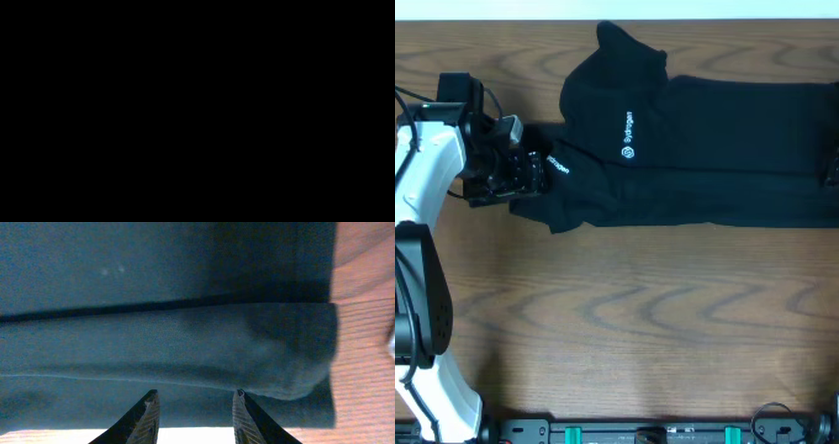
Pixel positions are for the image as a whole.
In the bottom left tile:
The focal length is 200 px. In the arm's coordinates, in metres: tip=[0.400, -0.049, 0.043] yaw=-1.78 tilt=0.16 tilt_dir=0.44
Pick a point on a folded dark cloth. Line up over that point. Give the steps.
Folded dark cloth: at (173, 346)
Spot straight below the gripper: (202, 361)
Error right in the image: about -0.020 m
Error up in the image: about 0.011 m
Image right, in the arm's axes = (cos(yaw), sin(yaw)) = (cos(-1.78), sin(-1.78)) = (-0.208, -0.978)
Image up, in the arm's axes = (-sin(yaw), cos(yaw)) = (0.978, -0.208)
Move = error right * image right + error up * image up = -0.020 * (-0.208, -0.978) + 0.011 * (0.978, -0.208) = (0.015, 0.017) m
Target = tip + move = (0.400, -0.049) + (0.015, 0.017) = (0.415, -0.032) m
Length of the move = sqrt(0.015^2 + 0.017^2) = 0.023 m
Lined up to begin with (within 0.02 m)? 0.023 >= 0.02, so no
